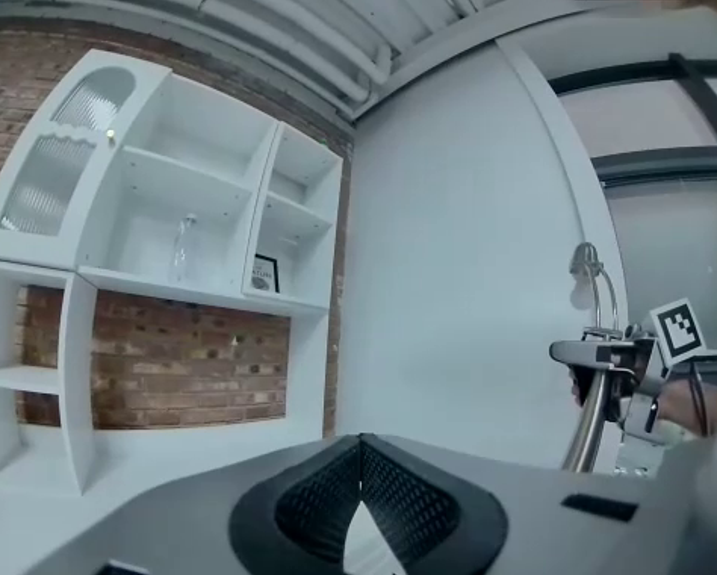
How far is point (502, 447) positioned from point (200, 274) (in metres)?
1.124

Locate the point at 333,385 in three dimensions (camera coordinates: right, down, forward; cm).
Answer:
(-12.7, 49.6, 108.7)

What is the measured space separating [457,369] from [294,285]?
69.7cm

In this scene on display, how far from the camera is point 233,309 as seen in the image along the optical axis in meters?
0.807

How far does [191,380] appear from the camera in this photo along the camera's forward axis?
2.130ft

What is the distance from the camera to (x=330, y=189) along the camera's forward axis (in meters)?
0.862

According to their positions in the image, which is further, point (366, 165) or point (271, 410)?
point (366, 165)

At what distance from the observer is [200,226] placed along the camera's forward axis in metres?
0.701

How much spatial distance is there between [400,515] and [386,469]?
19 mm

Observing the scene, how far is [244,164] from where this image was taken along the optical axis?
0.819 m

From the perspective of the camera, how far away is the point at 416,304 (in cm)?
87.9

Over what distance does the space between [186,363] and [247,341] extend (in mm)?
242

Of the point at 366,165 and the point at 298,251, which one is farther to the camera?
the point at 366,165

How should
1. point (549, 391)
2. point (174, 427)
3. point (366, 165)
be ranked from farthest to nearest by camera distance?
1. point (366, 165)
2. point (174, 427)
3. point (549, 391)

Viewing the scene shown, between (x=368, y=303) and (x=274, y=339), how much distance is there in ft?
1.488

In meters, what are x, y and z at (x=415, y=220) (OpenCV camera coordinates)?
(0.244, -0.294, 0.970)

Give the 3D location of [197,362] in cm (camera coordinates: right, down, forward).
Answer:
(-57.4, 25.4, 67.8)

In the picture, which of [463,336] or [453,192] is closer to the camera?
[463,336]

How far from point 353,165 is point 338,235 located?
525 mm

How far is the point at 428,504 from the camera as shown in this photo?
0.053 m

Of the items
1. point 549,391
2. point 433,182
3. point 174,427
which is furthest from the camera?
point 433,182

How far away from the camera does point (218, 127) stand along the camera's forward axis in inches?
26.34

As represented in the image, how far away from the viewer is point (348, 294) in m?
1.179
